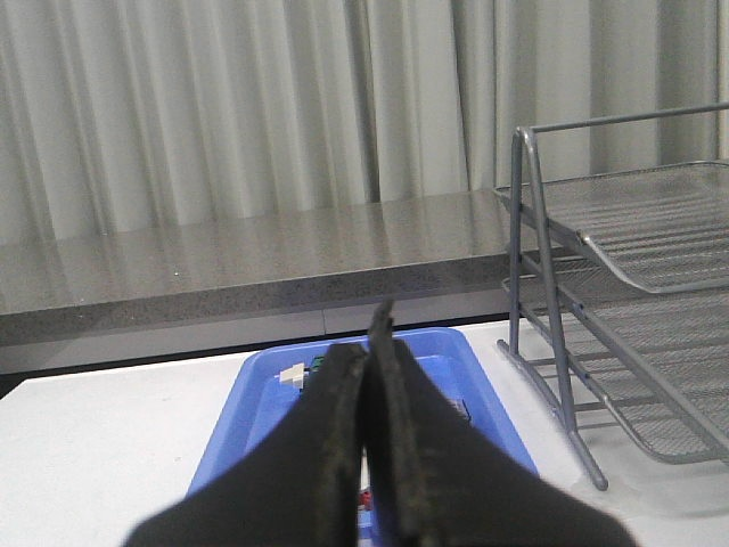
the surface at column 238, row 107 observed depth - 1.3m
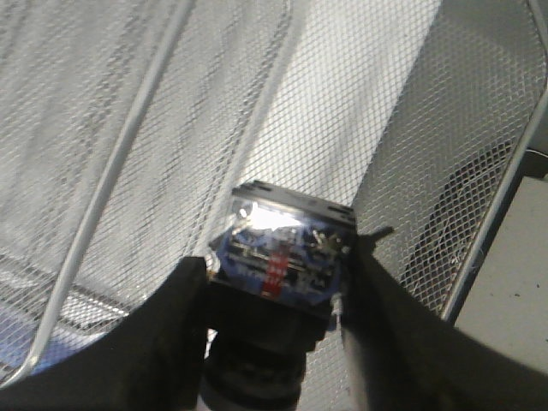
the surface at column 316, row 305 observed depth - 0.1m
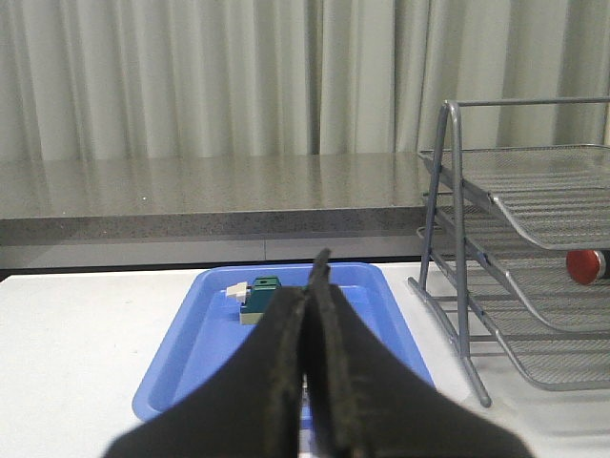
the surface at column 420, row 231 observed depth - 0.7m
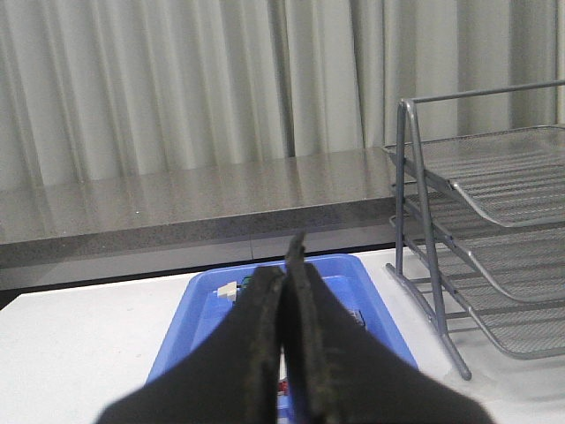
the surface at column 97, row 337 observed depth - 0.6m
